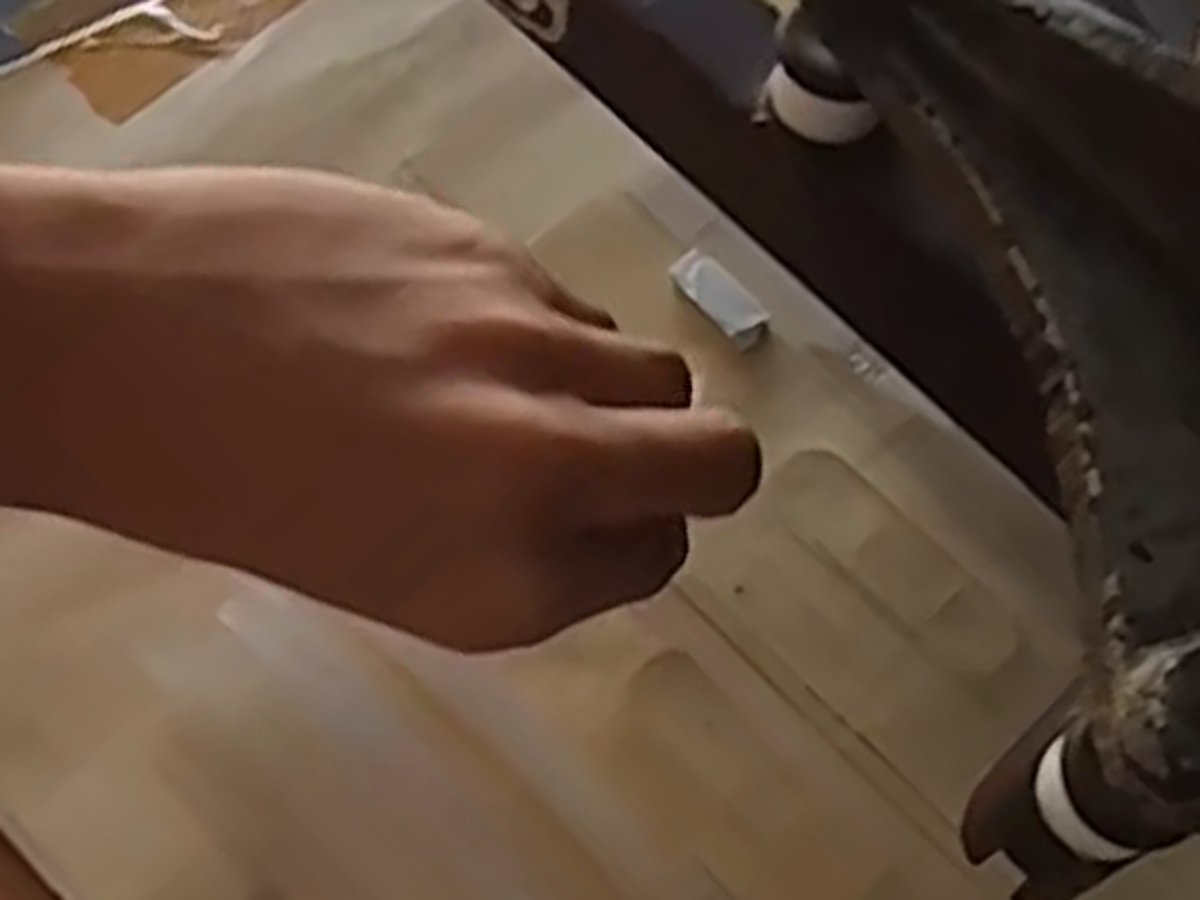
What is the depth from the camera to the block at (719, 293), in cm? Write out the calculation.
Opposite edges: (677, 259), (764, 341)
Real size across the view ~ 2.9 cm
Apparent size = sqrt((764 - 677)**2 + (341 - 259)**2) = 120 px
Focal length ~ 1410 px
Depth = focal length * real size / apparent size = 1410 * 2.9 / 120 = 34.1 cm
